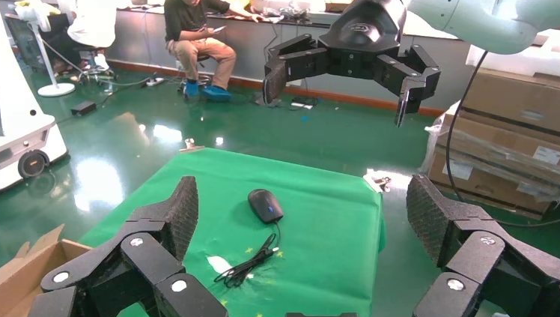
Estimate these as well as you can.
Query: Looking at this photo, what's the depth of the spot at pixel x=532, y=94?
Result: approx. 5.3 feet
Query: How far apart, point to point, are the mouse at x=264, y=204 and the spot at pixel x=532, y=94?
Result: approx. 5.3 feet
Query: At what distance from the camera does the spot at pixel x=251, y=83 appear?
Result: approx. 12.2 feet
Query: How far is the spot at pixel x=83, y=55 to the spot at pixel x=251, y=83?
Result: approx. 6.8 feet
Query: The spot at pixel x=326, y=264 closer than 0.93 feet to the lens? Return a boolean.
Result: false
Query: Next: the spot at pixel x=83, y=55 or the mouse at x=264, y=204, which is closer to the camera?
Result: the mouse at x=264, y=204
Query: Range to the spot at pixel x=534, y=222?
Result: approx. 6.0 feet
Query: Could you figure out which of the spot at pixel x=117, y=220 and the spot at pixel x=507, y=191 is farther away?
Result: the spot at pixel x=507, y=191
